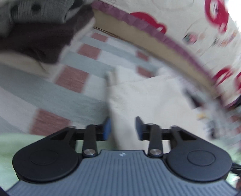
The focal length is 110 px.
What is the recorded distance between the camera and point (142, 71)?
1.316 feet

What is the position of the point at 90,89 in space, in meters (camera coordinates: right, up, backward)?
(-0.073, 0.012, -0.254)

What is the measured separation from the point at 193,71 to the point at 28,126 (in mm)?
801

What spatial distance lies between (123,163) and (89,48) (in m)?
0.37

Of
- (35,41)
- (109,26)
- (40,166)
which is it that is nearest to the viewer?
(40,166)

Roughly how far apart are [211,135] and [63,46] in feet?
2.16

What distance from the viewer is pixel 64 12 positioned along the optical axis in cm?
13.9

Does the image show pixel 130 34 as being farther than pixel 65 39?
Yes

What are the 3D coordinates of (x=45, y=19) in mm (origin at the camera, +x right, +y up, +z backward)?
(-137, 136, -132)

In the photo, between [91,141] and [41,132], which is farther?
[41,132]

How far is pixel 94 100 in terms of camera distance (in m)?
0.24

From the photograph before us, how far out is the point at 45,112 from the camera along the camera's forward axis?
174 millimetres

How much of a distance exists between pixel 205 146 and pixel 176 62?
62.0cm

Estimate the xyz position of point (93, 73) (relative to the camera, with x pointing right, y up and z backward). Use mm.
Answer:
(-75, 55, -288)

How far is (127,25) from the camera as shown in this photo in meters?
0.46

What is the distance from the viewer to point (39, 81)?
20.0 centimetres

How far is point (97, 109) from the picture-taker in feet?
0.76

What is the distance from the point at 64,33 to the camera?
0.15 metres

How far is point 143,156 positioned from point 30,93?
23.6cm

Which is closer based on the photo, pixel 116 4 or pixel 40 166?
pixel 40 166

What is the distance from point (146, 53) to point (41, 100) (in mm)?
488

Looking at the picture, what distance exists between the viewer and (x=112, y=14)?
0.42 metres

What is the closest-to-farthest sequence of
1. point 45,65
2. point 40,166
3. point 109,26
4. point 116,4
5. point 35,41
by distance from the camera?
point 40,166 < point 35,41 < point 45,65 < point 116,4 < point 109,26
